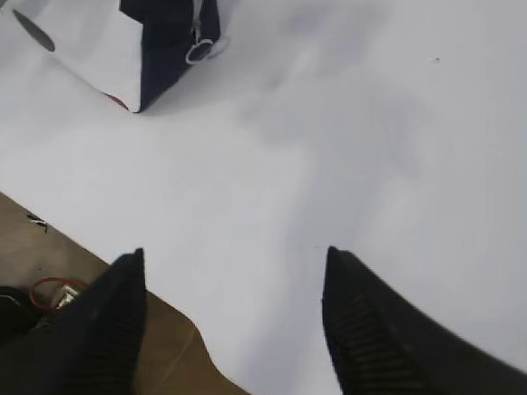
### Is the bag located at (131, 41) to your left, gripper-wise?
Yes.

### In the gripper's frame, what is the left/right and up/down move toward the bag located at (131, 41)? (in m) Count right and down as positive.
(-0.083, -0.029)

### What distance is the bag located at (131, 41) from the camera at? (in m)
0.386

